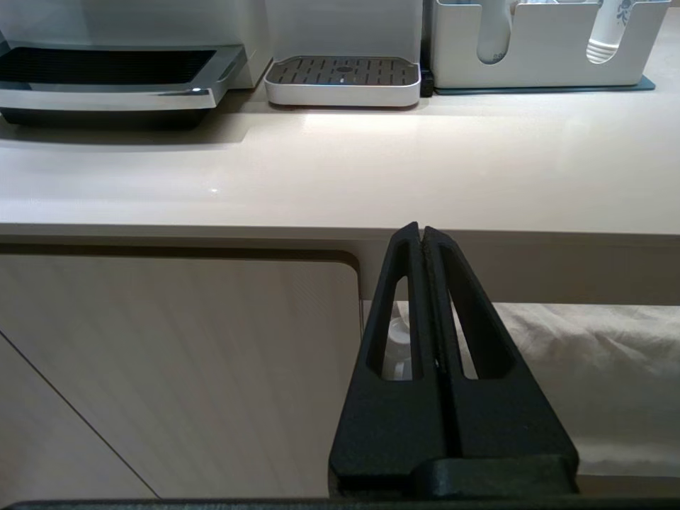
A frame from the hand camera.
How far off is the point at (390, 219) from whoever took this picture?

40.6 cm

Which one is closer to the lens, the point at (311, 227) or the point at (112, 397), in this image?

the point at (311, 227)

farther from camera: the point at (588, 250) or the point at (497, 176)?

the point at (497, 176)

Depth reading at the point at (81, 278)?

47.4 cm

